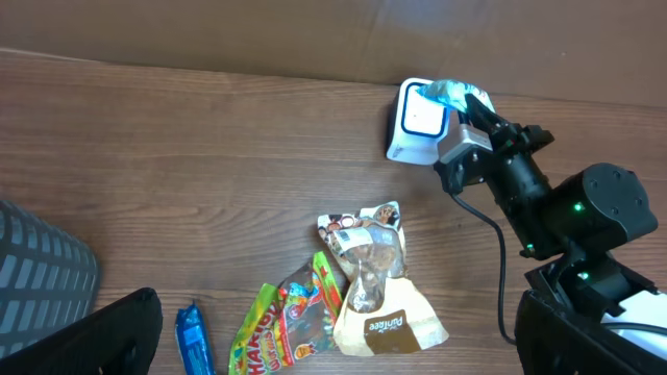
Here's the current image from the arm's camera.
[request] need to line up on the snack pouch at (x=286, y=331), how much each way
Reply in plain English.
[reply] The lateral and vertical move bringing the gripper in line with the snack pouch at (x=286, y=331) is 6.5 cm left and 29.1 cm down.
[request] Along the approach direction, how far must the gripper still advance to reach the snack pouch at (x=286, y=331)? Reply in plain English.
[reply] The approach-axis offset between the TCP and the snack pouch at (x=286, y=331) is 24.3 cm.
